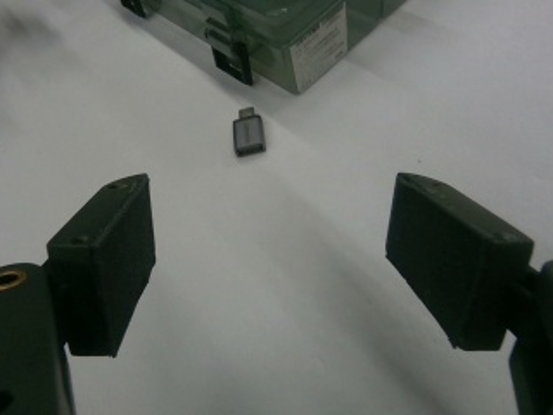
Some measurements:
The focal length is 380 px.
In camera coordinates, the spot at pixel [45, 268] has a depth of 0.07m.
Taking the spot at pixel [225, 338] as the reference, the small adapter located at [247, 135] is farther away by 0.04m.
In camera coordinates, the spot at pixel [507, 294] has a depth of 0.08m.
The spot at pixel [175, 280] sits 0.16m from the camera.
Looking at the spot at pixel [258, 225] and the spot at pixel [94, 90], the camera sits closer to the spot at pixel [258, 225].
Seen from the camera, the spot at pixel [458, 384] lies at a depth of 0.12m.
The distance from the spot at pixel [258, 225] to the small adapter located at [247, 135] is 0.05m.
